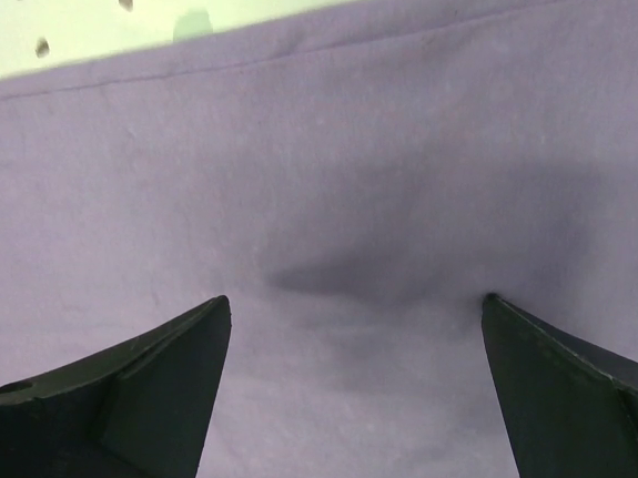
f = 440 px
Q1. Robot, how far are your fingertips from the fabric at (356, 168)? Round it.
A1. ~2 inches

